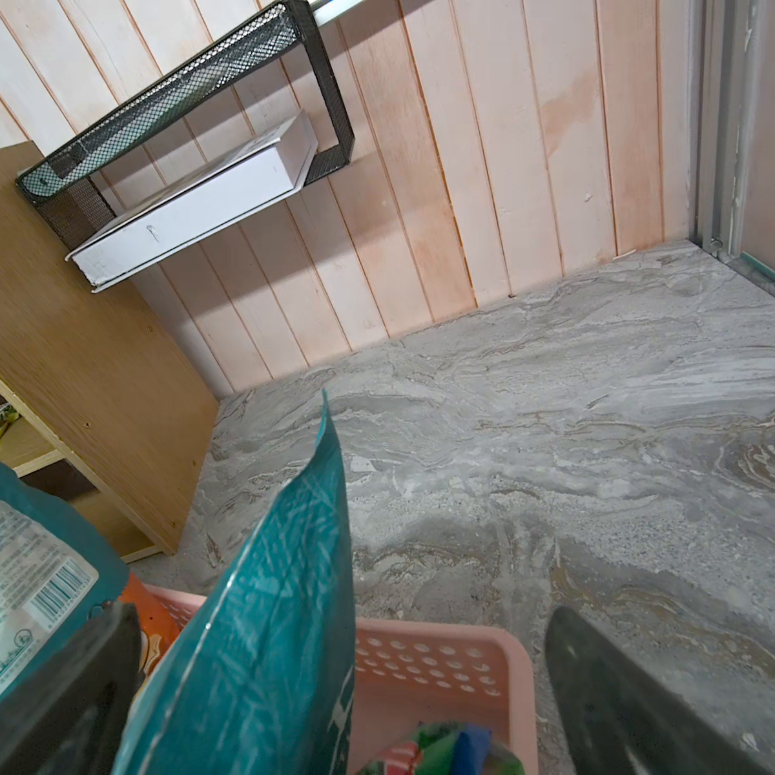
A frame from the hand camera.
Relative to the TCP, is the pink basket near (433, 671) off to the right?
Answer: yes
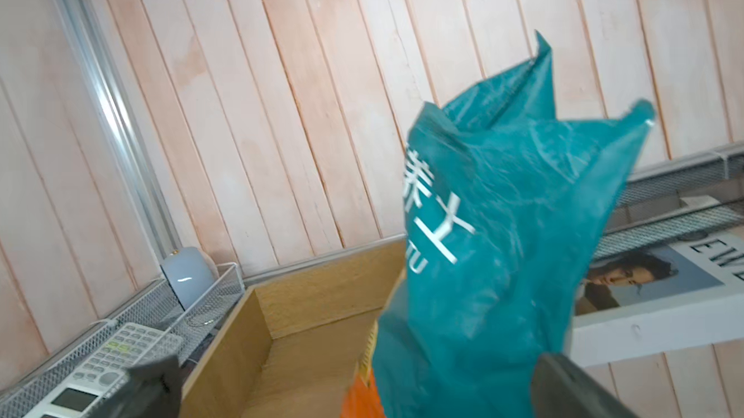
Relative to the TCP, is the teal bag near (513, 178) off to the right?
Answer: yes
